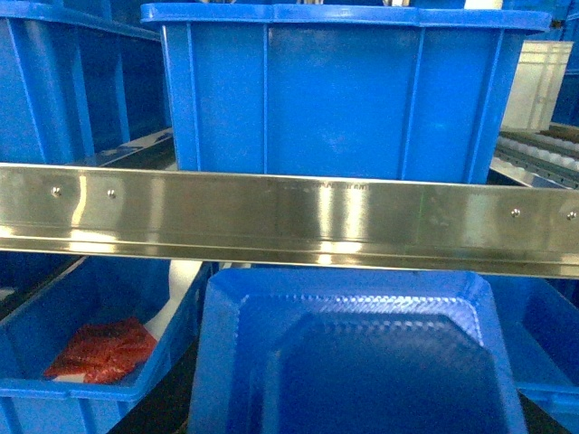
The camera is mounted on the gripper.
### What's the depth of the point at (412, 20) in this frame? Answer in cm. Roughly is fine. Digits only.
29

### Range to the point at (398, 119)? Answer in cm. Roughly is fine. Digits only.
34

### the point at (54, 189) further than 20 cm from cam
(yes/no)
yes

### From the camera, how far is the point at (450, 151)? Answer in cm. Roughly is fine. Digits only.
35

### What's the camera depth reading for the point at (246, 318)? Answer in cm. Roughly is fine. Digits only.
8

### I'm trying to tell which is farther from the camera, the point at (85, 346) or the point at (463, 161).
point at (85, 346)

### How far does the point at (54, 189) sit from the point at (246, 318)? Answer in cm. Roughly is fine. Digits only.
34

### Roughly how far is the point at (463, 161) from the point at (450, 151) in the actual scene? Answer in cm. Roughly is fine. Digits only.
2

